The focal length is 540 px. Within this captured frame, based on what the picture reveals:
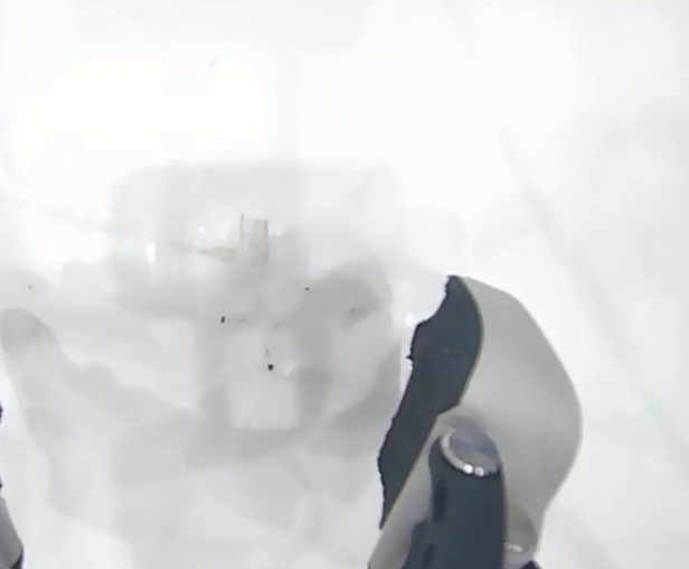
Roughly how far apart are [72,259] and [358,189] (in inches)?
2.79

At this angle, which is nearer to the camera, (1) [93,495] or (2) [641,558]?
(1) [93,495]

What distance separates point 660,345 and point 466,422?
0.279ft

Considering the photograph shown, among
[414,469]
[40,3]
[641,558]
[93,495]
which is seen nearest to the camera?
[414,469]

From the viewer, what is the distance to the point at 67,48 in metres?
0.112

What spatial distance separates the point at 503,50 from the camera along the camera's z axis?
12.9 centimetres

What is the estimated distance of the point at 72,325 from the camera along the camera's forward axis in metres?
0.122

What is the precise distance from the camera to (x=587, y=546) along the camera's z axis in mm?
158

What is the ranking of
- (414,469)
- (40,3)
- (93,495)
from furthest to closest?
(93,495) > (40,3) > (414,469)

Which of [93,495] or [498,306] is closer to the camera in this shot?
[498,306]

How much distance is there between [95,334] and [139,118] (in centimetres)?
5.4

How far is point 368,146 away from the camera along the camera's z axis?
0.127 m

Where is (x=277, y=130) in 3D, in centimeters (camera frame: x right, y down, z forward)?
(-1.6, -3.5, 12.3)

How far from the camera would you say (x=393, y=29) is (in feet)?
0.406

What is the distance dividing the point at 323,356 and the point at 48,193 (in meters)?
0.078

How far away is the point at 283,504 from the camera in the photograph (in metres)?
0.141

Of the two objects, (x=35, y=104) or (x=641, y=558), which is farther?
(x=641, y=558)

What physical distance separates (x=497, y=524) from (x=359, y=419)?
67 millimetres

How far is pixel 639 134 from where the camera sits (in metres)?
0.137

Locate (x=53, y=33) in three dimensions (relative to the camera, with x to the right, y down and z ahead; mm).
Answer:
(-66, -58, 111)

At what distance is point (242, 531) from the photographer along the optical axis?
0.141 meters

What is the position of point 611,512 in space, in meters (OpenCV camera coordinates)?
(0.071, 0.062, 0.157)

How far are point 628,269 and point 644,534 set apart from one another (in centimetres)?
7.6
